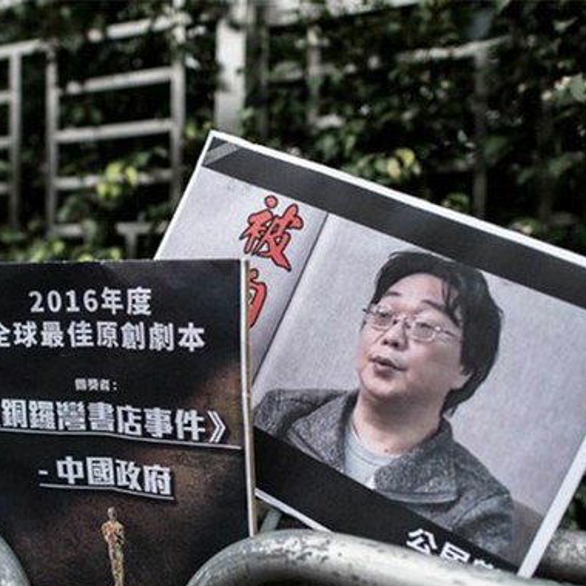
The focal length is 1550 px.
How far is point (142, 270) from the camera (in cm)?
147.7
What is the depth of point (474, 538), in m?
1.389
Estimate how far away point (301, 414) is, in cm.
148.9
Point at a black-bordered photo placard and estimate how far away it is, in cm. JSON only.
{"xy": [412, 355], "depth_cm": 142.5}
